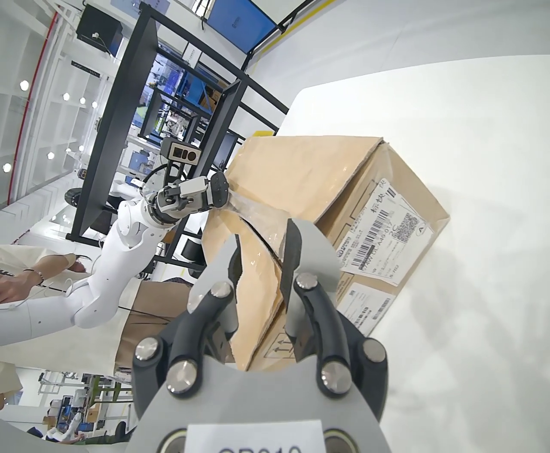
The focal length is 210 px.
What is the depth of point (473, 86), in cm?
24.2
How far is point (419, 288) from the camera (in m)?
0.236
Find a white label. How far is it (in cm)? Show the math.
Location: (388, 236)
Opposite edges: (364, 275), (409, 204)
Apparent size = sqrt((409 - 364)^2 + (275 - 204)^2) = 84 px
Actual size ≈ 8.1 cm
Distance = focal length * actual size / apparent size = 210 * 8.1 / 84 = 20.2 cm
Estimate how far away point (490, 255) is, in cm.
19.0
